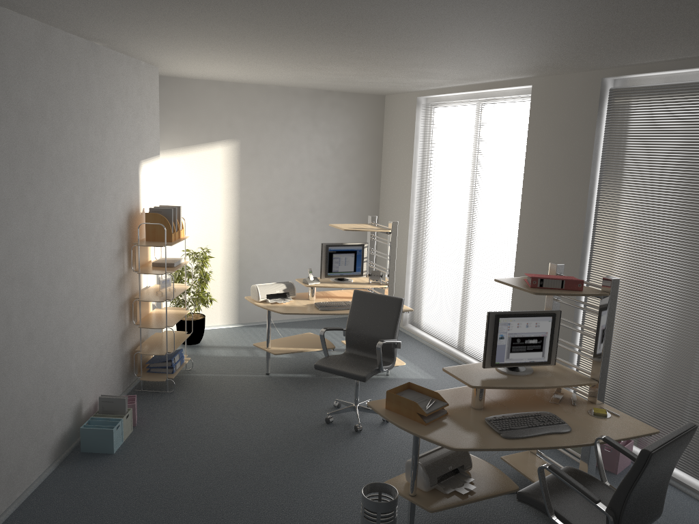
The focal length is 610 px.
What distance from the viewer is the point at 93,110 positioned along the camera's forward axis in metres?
4.62

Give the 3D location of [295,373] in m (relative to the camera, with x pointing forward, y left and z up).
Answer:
(6.19, 0.56, -1.14)

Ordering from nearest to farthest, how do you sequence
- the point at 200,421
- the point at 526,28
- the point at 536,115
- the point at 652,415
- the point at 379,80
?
the point at 526,28
the point at 652,415
the point at 200,421
the point at 536,115
the point at 379,80

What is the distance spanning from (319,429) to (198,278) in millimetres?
2706

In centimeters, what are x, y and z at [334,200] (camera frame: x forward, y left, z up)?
(796, 20, 81)

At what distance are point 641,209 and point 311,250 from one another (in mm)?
4313

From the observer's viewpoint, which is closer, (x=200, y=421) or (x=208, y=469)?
(x=208, y=469)

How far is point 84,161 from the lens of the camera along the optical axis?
453 cm

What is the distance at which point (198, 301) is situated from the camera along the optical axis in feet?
22.4

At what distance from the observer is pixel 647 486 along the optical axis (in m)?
2.86

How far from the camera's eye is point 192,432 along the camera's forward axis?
484 cm

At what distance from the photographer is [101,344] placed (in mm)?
4970

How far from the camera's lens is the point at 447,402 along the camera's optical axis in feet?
12.6

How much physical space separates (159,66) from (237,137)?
4.97 feet

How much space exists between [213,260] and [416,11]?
4935 millimetres

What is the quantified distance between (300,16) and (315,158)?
4.44 m

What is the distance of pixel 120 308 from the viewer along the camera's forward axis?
5.33m

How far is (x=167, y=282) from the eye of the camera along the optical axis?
5721mm

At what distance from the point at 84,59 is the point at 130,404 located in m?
2.68

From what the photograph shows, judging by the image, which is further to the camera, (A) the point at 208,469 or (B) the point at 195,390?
(B) the point at 195,390

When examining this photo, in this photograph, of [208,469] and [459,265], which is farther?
[459,265]

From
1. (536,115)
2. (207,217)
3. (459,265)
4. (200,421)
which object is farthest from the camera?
(207,217)

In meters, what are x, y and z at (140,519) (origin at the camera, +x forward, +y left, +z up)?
(3.71, 1.28, -1.58)
